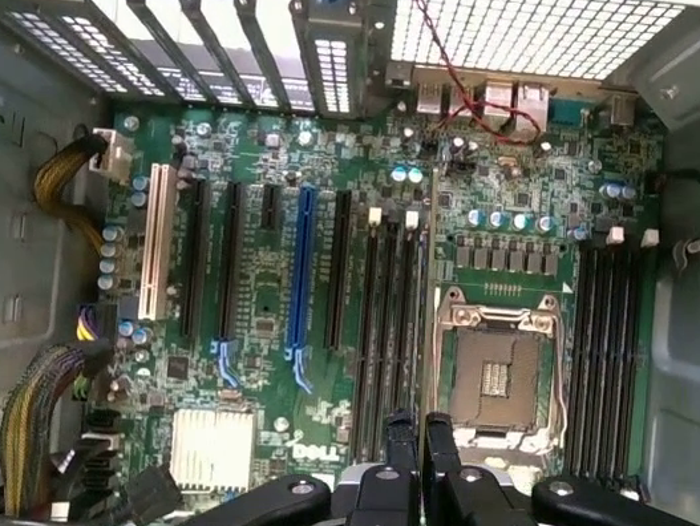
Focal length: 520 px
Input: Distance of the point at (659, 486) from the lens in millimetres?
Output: 276
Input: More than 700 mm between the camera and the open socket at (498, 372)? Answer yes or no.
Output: No
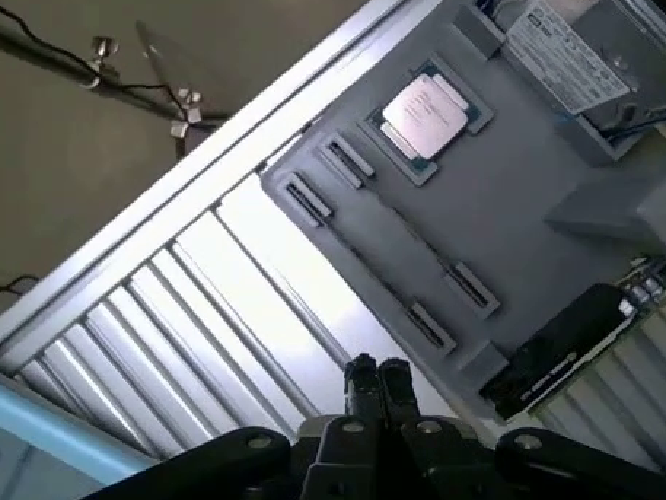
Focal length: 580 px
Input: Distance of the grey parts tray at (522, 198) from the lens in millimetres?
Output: 358
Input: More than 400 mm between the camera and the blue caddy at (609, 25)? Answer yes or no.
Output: No
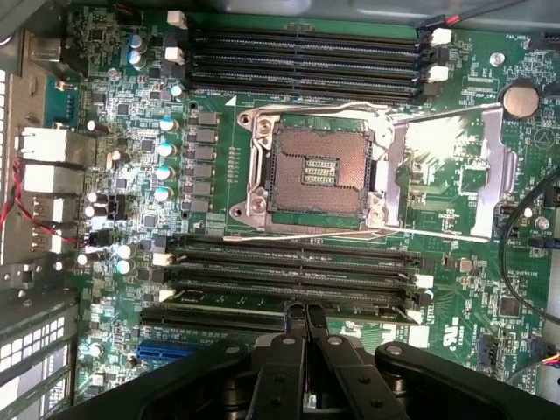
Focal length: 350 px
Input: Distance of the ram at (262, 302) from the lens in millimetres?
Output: 202
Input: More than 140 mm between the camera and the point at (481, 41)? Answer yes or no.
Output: Yes
